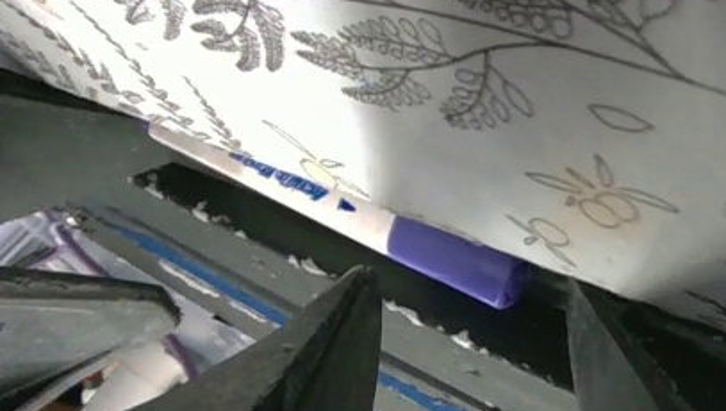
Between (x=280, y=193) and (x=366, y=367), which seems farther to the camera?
(x=280, y=193)

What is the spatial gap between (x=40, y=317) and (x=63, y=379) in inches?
0.93

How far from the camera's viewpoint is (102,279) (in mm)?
187

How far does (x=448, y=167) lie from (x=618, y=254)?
2.6 cm

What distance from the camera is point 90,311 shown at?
0.182 m

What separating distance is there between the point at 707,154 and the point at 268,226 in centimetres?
15.6

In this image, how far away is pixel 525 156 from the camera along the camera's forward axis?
0.089 metres

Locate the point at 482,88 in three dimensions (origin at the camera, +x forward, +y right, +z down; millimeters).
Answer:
(83, 13, -13)

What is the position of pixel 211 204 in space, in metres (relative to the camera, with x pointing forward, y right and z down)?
(0.230, -0.042, 0.000)

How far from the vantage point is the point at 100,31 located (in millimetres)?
155

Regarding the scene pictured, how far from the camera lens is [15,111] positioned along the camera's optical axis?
22.1 cm

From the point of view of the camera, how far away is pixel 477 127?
91mm

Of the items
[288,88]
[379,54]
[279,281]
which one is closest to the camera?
[379,54]

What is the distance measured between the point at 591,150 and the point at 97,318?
0.138 metres

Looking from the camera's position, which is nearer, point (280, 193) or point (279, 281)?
point (280, 193)

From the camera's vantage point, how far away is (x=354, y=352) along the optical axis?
0.388 feet

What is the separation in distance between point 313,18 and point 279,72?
0.069 ft

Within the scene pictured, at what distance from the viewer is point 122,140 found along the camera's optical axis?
0.231 meters

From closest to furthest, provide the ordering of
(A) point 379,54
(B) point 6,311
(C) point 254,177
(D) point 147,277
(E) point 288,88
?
1. (A) point 379,54
2. (E) point 288,88
3. (B) point 6,311
4. (C) point 254,177
5. (D) point 147,277

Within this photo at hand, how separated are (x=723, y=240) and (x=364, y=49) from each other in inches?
1.84

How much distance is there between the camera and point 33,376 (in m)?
0.194

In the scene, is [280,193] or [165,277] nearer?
[280,193]

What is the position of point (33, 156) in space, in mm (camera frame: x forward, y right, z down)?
(232, -92, -14)
